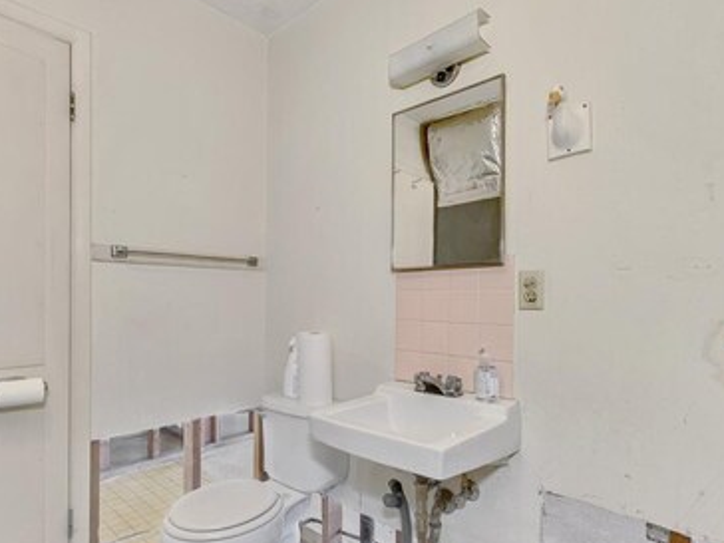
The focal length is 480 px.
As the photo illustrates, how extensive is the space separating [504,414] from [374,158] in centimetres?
104

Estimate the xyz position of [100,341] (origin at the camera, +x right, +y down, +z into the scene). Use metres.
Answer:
(-0.99, 0.26, 1.74)

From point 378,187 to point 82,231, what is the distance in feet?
3.61

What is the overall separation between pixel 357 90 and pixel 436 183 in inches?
21.4

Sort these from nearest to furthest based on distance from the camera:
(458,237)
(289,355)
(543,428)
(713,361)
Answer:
(713,361) < (543,428) < (458,237) < (289,355)

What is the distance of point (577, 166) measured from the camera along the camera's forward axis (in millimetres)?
1370

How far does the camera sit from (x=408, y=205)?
1774 millimetres

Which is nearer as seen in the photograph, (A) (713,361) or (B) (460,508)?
(A) (713,361)

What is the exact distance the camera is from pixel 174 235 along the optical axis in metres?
1.98

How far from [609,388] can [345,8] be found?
1.72 m

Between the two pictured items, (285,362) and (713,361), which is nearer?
(713,361)

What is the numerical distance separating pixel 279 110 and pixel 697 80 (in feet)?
5.37

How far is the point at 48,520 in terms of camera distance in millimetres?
1594

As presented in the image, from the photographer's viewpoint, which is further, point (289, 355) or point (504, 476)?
point (289, 355)

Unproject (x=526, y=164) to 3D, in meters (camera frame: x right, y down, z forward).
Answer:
(0.48, -0.32, 1.47)

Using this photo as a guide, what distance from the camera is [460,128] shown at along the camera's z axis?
1676mm

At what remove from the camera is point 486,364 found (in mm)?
1505

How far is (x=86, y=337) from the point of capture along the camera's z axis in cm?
169

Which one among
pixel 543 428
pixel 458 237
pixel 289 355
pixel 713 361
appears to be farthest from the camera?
pixel 289 355

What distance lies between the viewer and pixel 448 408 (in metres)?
1.52

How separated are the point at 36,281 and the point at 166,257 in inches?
18.8

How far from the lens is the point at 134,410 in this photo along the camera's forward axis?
1.82m

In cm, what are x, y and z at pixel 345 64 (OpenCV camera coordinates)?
(-8, -84, 200)
